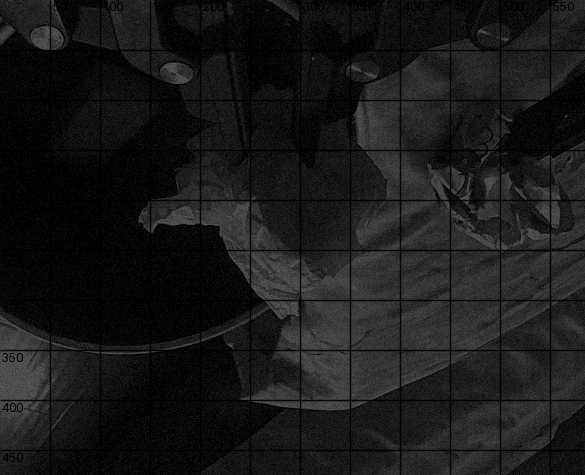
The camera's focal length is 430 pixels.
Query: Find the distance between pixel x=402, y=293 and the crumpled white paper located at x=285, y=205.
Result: roughly 0.19 meters
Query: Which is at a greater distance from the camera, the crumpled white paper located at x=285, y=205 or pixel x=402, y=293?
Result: pixel x=402, y=293
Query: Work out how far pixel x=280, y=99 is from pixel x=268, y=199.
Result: roughly 0.04 meters
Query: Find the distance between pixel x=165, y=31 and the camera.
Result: roughly 0.07 meters
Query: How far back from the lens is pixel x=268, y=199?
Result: roughly 0.10 meters
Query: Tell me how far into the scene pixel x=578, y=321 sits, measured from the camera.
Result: roughly 0.52 meters
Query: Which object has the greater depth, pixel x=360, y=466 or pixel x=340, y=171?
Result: pixel x=360, y=466
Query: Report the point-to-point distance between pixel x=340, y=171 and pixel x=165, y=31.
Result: roughly 0.06 meters
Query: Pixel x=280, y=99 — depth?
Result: roughly 0.12 meters
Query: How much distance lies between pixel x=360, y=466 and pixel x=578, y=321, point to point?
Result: roughly 0.40 meters
